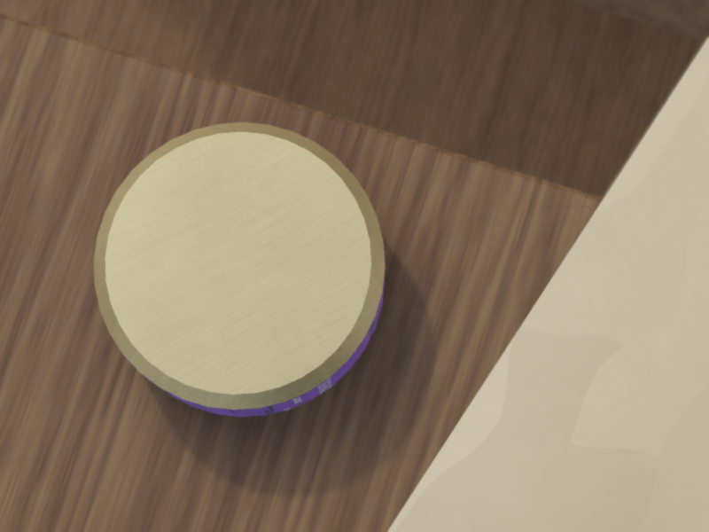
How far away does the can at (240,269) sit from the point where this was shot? The can at (240,269) sits 43.9 cm from the camera.
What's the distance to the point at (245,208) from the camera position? The z-distance from the camera to the point at (245,208) is 44.2 cm.
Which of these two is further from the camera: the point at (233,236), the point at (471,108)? Out of the point at (233,236) and the point at (471,108), the one further from the camera is the point at (471,108).
